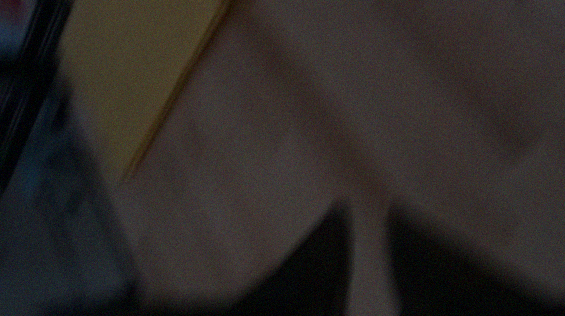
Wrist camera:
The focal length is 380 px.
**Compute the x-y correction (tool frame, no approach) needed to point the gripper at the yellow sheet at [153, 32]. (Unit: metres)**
left: 0.20, up: 0.05

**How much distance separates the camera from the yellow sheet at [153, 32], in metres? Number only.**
0.38

